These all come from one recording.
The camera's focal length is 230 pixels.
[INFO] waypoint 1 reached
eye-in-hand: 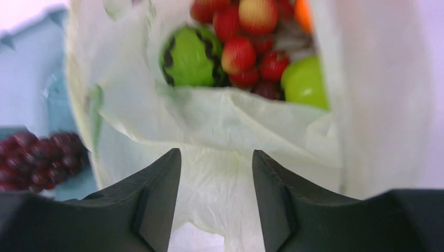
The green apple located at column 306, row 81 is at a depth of 20.8 centimeters.
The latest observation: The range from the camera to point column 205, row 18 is 24.5 centimeters.
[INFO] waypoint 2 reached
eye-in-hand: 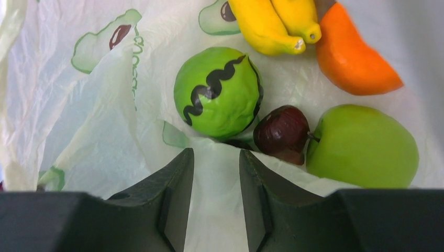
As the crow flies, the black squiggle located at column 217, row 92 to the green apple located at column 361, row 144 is 11.0 centimeters.
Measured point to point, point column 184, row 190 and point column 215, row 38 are 19.0 centimeters apart.
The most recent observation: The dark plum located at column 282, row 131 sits 19.6 centimeters from the camera.
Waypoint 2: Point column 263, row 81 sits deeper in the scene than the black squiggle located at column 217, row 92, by 6.5 centimeters.
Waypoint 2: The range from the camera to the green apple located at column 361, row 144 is 16.1 centimeters.
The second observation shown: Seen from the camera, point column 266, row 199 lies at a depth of 7.5 centimeters.
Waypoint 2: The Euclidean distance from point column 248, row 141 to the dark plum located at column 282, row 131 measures 4.4 centimeters.
